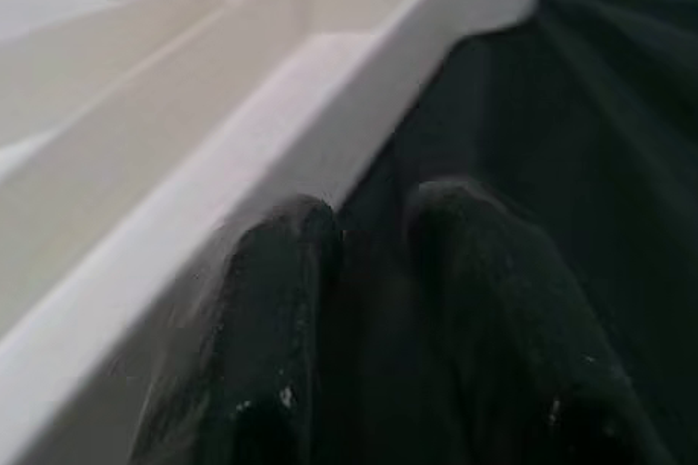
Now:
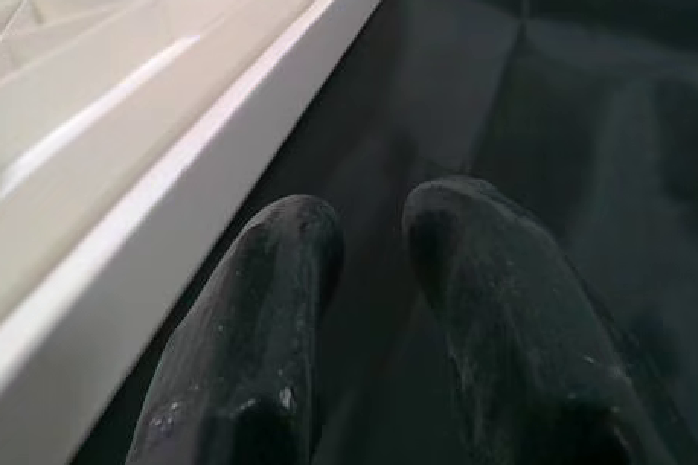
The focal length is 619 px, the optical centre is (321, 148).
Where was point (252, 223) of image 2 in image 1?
on the gripper
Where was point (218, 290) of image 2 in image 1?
on the gripper
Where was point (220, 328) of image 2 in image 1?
on the gripper
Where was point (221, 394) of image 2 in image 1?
on the gripper
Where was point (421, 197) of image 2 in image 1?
on the gripper
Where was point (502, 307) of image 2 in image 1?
on the gripper
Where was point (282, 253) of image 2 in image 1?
on the gripper
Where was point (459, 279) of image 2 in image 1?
on the gripper
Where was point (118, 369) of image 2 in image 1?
out of view
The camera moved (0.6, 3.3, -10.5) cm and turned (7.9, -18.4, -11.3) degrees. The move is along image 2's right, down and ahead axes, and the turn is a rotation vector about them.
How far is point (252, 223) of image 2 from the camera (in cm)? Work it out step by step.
Same point in image 1: it moves with the camera, so can't triangulate
Depth by eye ≈ 9.6 cm
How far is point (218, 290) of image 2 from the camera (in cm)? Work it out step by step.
Same point in image 1: it moves with the camera, so can't triangulate
Depth by eye ≈ 7.2 cm
